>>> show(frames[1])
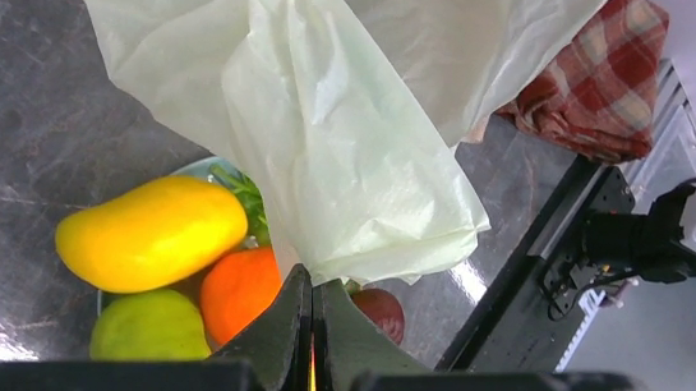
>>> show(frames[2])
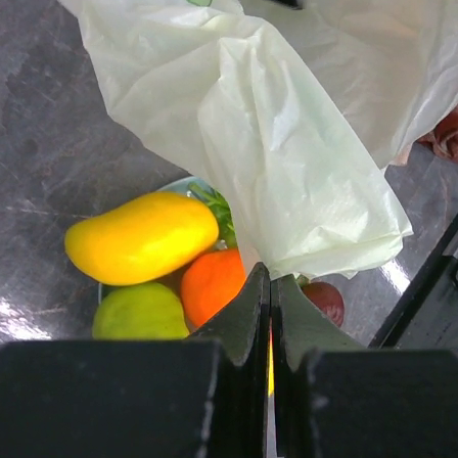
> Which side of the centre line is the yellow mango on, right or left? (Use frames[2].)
left
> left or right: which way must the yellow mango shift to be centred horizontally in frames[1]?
right
